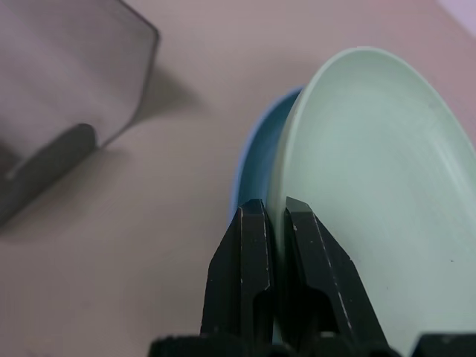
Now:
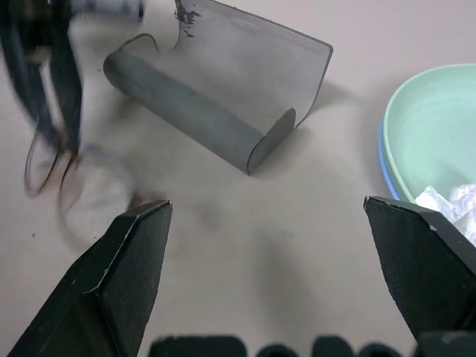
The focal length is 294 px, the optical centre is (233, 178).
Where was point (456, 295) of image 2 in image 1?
on the gripper
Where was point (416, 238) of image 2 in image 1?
on the gripper
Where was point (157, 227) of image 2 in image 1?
on the gripper
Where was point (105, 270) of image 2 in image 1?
on the gripper
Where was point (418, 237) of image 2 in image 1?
on the gripper
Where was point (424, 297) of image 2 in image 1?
on the gripper
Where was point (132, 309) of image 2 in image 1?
on the gripper
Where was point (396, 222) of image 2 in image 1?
on the gripper
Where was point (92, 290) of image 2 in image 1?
on the gripper
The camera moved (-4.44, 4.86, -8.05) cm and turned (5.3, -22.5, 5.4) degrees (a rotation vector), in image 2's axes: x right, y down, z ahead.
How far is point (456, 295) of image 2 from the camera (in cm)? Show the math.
Match in image 1: it moves with the camera, so can't triangulate
Estimated depth ≈ 6.2 cm
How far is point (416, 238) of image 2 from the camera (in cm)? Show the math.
Match in image 1: it moves with the camera, so can't triangulate
Estimated depth ≈ 7.3 cm
